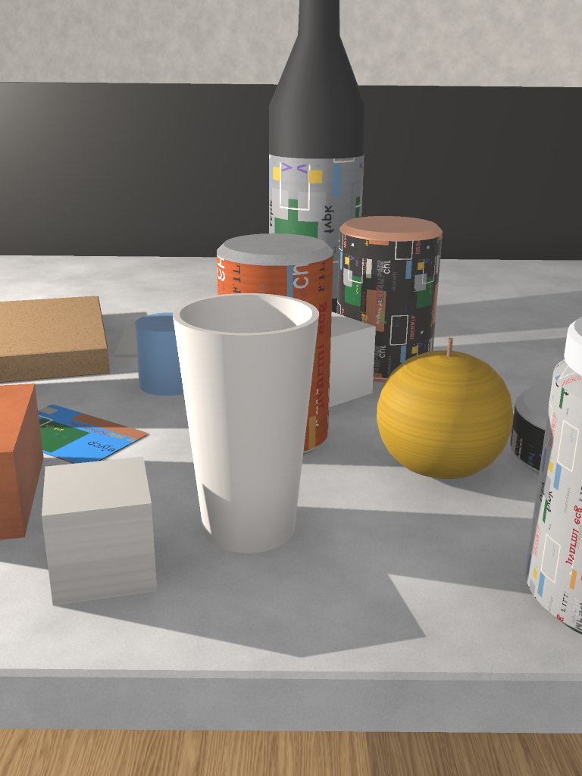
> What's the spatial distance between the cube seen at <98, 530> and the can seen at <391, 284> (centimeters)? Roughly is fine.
30 centimeters
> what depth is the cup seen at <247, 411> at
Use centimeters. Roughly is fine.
34 centimeters
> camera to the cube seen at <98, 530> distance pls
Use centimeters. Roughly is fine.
33 centimeters
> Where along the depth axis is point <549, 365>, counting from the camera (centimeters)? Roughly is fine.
62 centimeters
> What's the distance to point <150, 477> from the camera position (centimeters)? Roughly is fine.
45 centimeters
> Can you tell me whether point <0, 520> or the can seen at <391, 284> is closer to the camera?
point <0, 520>
